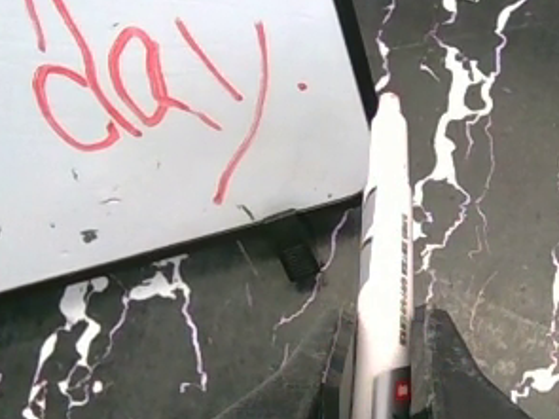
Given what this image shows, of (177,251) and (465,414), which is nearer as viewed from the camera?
(465,414)

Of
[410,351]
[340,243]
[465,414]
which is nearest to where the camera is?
[465,414]

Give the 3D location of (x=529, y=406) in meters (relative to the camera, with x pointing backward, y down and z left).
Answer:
(-0.310, 0.078, -0.098)

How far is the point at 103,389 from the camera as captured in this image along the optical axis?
13.56 inches

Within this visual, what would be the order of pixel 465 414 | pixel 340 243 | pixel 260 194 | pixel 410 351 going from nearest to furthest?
pixel 465 414, pixel 410 351, pixel 260 194, pixel 340 243

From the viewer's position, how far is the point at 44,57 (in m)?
0.277

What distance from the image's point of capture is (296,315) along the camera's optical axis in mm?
338

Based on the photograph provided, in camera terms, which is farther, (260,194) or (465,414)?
(260,194)

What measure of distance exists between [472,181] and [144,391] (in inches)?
6.24

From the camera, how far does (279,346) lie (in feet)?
1.103

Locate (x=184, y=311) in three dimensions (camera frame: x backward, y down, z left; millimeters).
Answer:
(-347, 42, 37)

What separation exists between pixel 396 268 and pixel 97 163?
17.7 cm

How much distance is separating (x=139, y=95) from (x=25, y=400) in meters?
0.141

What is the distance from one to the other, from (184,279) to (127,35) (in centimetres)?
11.5

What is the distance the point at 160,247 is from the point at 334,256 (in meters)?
0.069

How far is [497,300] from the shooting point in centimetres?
32.4

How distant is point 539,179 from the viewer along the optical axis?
335mm

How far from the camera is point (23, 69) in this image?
279 millimetres

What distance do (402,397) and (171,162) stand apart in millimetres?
192

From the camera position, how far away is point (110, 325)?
13.83 inches

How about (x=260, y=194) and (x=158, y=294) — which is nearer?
(x=260, y=194)

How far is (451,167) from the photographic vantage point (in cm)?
34.4

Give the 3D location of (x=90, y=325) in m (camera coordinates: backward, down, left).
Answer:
(-0.353, 0.048, 0.075)
